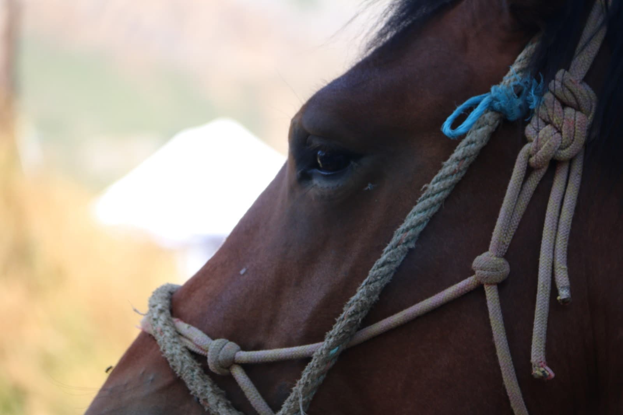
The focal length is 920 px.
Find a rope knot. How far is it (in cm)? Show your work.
Pixel: (560, 120)
Opposite edges: (541, 167), (577, 80)
Size in the image = √((577 − 541)² + (167 − 80)²) = 94 px
Real size ≈ 7.8 cm
Depth = focal length × real size ÷ size in the image = 920 × 7.8 ÷ 94 = 76.3 cm
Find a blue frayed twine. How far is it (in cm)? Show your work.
Pixel: (498, 104)
Opposite edges: (441, 127), (542, 86)
Size in the image = √((542 − 441)² + (127 − 86)²) = 109 px
Real size ≈ 9.2 cm
Depth = focal length × real size ÷ size in the image = 920 × 9.2 ÷ 109 = 77.7 cm
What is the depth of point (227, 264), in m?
0.833
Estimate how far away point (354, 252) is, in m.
0.788
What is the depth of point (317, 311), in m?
0.791
